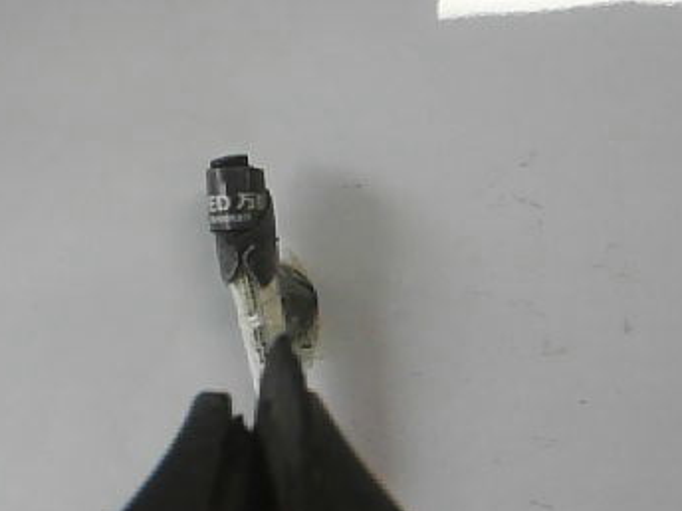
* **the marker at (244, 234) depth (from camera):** 30.7 cm.
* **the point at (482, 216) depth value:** 33.5 cm.
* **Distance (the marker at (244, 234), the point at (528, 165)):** 9.9 cm.
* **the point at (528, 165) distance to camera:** 33.1 cm.
